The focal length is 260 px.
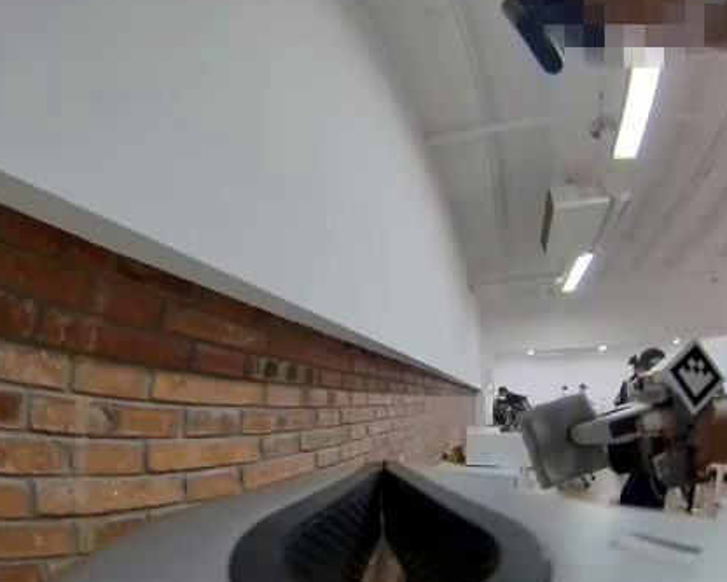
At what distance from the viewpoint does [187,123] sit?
31.3 cm

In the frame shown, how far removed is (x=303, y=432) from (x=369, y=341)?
0.310m

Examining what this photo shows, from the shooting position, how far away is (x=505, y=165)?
2.074 meters

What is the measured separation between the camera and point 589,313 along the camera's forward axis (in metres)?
3.746

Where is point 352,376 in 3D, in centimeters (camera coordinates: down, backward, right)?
(28.7, -85.1, -3.9)

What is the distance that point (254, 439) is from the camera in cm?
47.7

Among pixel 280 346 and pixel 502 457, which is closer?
pixel 280 346

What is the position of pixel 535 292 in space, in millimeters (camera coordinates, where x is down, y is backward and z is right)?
(-56, -4254, 3078)

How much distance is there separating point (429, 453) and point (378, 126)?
1833mm

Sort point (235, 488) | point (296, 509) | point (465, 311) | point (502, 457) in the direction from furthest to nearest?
point (465, 311)
point (502, 457)
point (235, 488)
point (296, 509)

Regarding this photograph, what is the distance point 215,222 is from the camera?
345 mm

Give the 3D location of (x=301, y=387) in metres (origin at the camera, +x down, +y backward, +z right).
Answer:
(0.243, -0.634, -0.161)

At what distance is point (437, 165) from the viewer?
6.762 ft

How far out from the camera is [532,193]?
90.48 inches

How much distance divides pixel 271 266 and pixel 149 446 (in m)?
0.355

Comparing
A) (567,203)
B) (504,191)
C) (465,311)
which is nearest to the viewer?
(567,203)

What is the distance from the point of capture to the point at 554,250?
2388mm

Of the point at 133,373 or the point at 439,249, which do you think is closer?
the point at 133,373

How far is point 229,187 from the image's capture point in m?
0.372

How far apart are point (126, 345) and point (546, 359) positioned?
551.2 cm

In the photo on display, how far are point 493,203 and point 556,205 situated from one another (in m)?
0.612

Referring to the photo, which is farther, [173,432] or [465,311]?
[465,311]

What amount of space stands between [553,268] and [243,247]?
391.2cm
